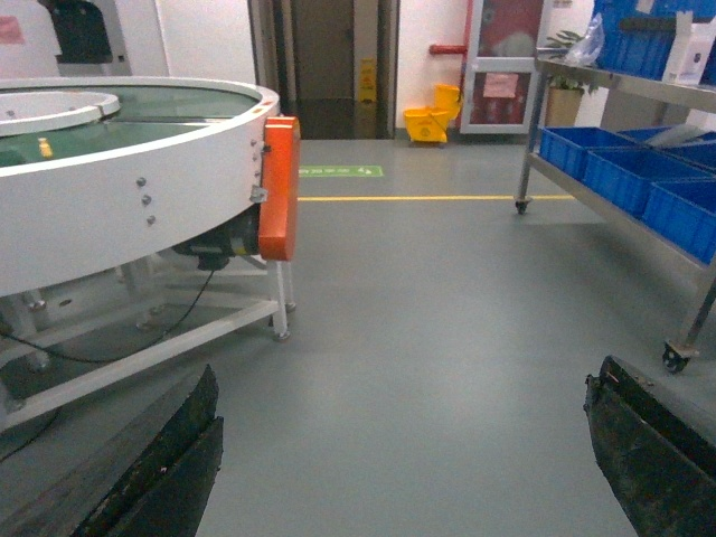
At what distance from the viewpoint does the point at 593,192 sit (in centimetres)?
205.1

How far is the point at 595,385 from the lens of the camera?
3.91 inches

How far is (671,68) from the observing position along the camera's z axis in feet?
5.56

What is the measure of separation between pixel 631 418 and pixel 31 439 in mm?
1648

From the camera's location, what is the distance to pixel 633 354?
1663 millimetres

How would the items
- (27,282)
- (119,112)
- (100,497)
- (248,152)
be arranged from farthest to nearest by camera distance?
1. (119,112)
2. (248,152)
3. (27,282)
4. (100,497)

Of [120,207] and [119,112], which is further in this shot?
[119,112]

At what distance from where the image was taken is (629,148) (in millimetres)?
2138

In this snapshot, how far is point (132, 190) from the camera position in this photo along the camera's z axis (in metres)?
0.97

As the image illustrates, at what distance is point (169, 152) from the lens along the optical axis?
1.01 m

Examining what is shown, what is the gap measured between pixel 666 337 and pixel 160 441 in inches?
81.26

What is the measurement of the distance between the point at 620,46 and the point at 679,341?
1.36 m

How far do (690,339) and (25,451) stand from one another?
2.08m

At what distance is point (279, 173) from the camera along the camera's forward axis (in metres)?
1.32

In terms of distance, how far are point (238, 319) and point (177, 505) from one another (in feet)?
5.03

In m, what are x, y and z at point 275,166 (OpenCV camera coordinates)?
(-0.266, -0.329, 1.322)

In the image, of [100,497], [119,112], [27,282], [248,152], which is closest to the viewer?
[100,497]

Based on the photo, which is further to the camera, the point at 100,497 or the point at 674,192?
the point at 674,192

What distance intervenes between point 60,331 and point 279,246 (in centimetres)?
81.6

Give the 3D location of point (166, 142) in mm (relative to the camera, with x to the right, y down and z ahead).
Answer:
(-454, -308, 1019)

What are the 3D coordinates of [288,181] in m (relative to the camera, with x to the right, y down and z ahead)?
(-0.231, -0.284, 1.325)

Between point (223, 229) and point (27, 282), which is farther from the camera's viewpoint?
point (223, 229)

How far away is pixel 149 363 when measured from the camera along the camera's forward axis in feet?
4.50
